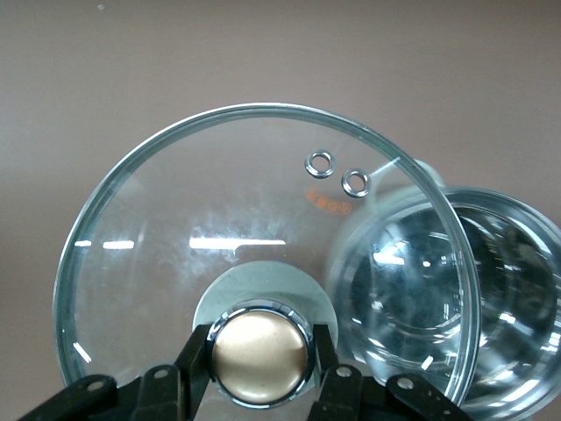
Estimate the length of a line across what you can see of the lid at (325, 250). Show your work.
Real size ~ 24.5 cm
Edges: (68, 238), (472, 258)
Size in pixels = sqrt((472 - 68)**2 + (258 - 238)**2) = 404 px
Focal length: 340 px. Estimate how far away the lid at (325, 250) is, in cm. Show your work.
Distance = focal length * real size / size in pixels = 340 * 24.5 / 404 = 20.6 cm
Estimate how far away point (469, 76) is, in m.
0.433
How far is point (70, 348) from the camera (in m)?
0.202
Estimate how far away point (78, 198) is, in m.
0.503
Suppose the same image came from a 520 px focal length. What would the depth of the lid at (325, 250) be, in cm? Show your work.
Distance = focal length * real size / size in pixels = 520 * 24.5 / 404 = 31.5 cm
